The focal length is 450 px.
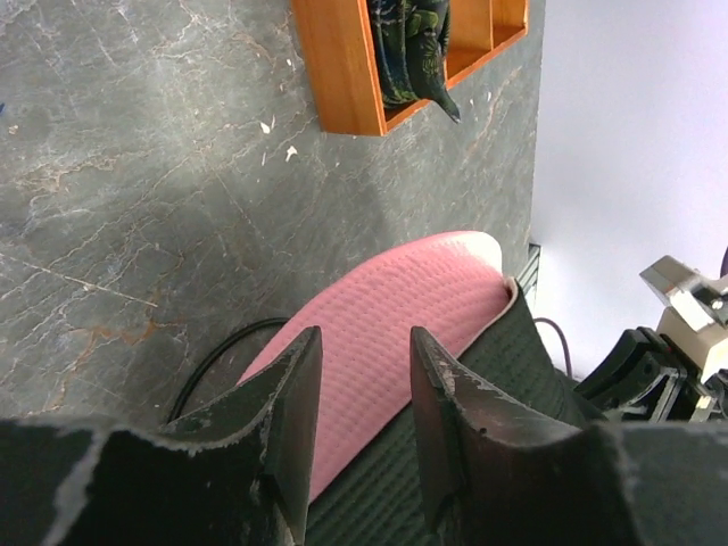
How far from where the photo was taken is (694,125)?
0.59 metres

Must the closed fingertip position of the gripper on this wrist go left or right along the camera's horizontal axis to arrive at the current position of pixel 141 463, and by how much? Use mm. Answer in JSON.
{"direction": "left", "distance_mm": 17}

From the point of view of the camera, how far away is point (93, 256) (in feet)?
0.65

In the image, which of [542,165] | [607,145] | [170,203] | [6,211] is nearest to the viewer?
[6,211]

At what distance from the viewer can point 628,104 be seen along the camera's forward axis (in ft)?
2.03

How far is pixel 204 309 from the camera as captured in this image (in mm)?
251

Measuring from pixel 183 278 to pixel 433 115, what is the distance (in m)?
0.28

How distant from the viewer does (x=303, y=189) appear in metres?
0.29

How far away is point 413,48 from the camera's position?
25.1 cm

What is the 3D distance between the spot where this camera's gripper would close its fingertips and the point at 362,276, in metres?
0.05

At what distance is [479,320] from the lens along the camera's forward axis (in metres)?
0.20

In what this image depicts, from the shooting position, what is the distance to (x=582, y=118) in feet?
2.16

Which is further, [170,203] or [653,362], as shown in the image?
[653,362]

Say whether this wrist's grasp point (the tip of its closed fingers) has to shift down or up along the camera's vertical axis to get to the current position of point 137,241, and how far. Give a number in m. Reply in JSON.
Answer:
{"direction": "up", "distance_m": 0.034}

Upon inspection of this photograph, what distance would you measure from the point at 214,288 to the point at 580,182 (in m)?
0.64

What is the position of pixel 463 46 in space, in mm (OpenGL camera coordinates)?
(78, 190, -371)

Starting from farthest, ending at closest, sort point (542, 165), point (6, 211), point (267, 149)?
1. point (542, 165)
2. point (267, 149)
3. point (6, 211)

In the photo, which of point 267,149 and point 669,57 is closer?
point 267,149

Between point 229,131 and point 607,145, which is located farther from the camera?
point 607,145

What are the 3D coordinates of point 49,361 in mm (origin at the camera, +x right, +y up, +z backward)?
(-140, -39, -191)

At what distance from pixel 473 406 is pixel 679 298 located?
0.26 m

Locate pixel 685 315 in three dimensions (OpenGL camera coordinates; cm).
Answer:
(20.1, -2.8, -28.0)

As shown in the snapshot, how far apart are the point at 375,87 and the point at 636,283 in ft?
2.25

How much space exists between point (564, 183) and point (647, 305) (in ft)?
0.86

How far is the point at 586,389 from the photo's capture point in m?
0.34

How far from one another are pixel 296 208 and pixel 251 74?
86 mm

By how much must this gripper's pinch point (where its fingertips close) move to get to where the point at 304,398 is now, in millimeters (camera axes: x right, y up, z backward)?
(-13, -9, 49)
